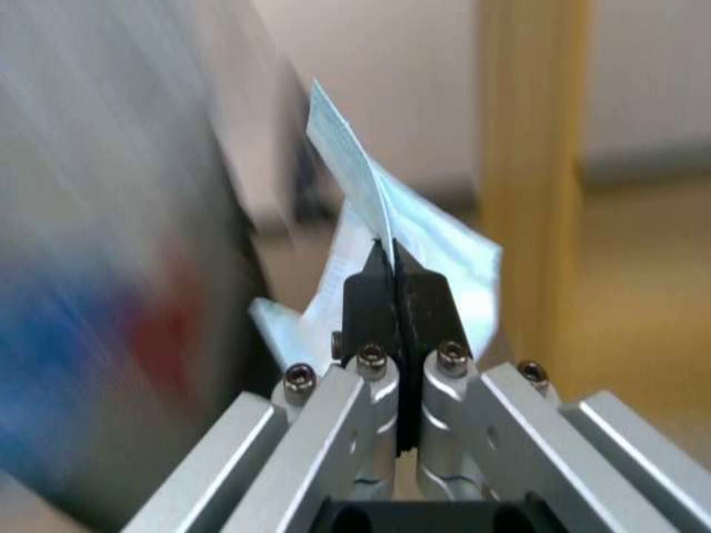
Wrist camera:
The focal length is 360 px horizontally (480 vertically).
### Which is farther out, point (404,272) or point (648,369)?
point (648,369)

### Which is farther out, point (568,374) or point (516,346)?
point (516,346)

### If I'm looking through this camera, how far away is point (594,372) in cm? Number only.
41.4

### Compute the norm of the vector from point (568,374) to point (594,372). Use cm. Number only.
2.9

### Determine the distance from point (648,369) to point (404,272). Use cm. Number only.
42.9

